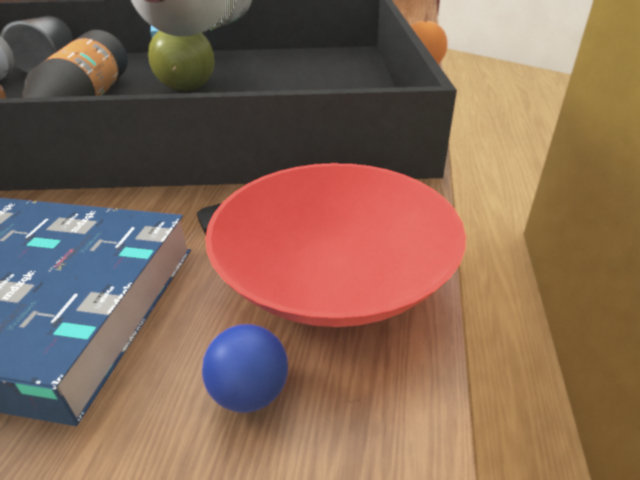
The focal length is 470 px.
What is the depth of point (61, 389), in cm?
21.0
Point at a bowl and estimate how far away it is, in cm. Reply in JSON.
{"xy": [335, 243], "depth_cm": 32.1}
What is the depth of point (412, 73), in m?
0.46
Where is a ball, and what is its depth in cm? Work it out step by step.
Pixel: (245, 368)
Edge pixels: (245, 324), (245, 412)
Size in pixels = 412 - 324 = 88 px
True size ≈ 3.8 cm
Distance = focal length * true size / size in pixels = 470 * 3.8 / 88 = 20.3 cm
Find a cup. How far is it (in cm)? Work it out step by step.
Pixel: (34, 42)
Edge pixels: (13, 52), (59, 19)
Size in pixels = sqrt((59 - 13)^2 + (52 - 19)^2) = 57 px
True size ≈ 7.5 cm
Distance = focal length * true size / size in pixels = 470 * 7.5 / 57 = 61.8 cm
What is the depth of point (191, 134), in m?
0.37
